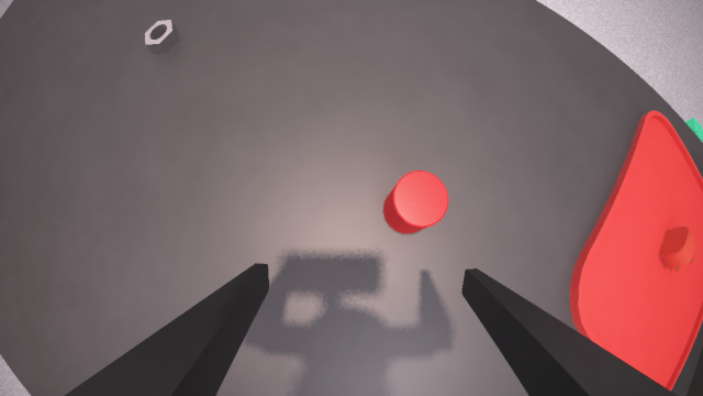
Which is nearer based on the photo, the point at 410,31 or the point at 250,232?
the point at 250,232

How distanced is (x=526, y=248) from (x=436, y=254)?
0.268ft

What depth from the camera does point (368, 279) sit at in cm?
22.2

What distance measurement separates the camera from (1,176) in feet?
0.735

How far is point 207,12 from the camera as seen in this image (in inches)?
10.55

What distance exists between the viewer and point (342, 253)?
22.5 cm

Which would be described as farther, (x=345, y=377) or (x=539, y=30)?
(x=539, y=30)

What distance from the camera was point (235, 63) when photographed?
0.255m

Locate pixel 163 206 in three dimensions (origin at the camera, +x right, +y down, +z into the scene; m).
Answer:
(-0.156, 0.007, 0.227)

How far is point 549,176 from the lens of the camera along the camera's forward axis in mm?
244

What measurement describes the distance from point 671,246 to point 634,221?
0.065 m

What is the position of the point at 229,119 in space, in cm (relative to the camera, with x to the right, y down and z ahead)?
(-10.3, -6.6, 24.3)

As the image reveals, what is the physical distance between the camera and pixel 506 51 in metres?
0.269

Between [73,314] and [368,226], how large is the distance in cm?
29.7

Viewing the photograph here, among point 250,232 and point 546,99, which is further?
point 546,99

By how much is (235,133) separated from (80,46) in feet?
0.949

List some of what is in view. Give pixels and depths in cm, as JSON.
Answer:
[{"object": "charger", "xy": [678, 248], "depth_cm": 20.2}, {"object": "cylinder", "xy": [415, 202], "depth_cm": 18.8}, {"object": "nut", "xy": [163, 42], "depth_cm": 24.3}, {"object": "tray", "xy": [634, 263], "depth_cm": 22.7}]

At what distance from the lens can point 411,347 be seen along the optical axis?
0.213 m
